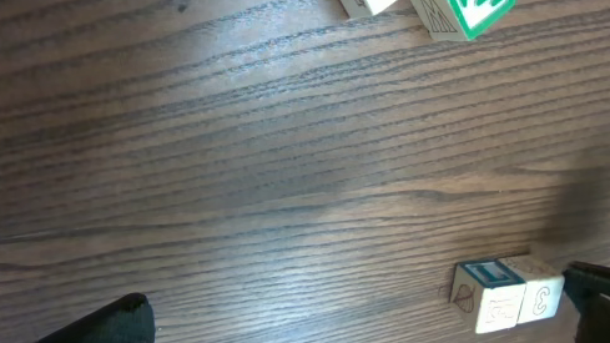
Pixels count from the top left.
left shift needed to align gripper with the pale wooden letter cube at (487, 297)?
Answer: no
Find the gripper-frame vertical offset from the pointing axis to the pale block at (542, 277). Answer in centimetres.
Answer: down 9.1 centimetres
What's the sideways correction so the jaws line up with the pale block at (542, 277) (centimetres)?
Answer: right 11.1 centimetres
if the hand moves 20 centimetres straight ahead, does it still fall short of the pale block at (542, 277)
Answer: no
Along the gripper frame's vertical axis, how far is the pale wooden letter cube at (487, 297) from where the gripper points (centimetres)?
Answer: down 9.1 centimetres
